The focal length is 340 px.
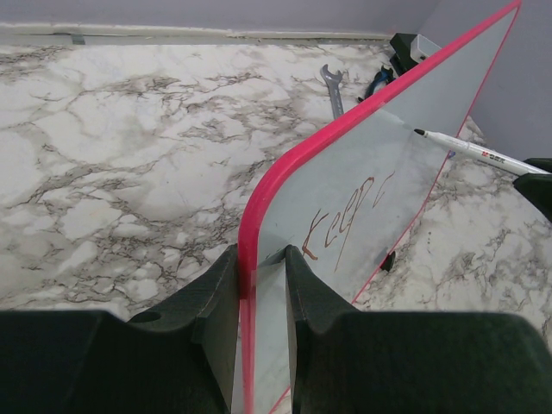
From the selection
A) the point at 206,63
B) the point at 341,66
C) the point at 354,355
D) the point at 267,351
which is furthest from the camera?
the point at 341,66

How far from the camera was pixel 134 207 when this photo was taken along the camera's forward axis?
378mm

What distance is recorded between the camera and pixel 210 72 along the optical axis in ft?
1.710

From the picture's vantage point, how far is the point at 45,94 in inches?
15.66

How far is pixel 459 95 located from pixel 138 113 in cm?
36.9

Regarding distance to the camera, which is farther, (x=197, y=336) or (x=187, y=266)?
(x=187, y=266)

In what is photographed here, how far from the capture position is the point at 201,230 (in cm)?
39.8

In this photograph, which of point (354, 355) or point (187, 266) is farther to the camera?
point (187, 266)

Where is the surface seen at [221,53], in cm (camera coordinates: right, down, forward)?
(-9.5, -25.8, 55.2)

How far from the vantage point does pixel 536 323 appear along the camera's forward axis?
0.567 m

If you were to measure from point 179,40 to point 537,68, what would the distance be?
28.48 inches

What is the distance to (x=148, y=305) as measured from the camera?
13.38 inches

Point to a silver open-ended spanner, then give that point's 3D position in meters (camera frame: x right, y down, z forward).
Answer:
(332,90), at (0.100, -0.223, 0.626)

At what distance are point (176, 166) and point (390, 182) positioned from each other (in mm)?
274

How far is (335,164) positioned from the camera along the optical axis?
147 millimetres

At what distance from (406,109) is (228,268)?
0.141 meters

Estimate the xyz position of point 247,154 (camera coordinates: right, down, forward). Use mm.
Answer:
(-45, -79, 476)

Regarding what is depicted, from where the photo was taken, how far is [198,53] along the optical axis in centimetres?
53.3
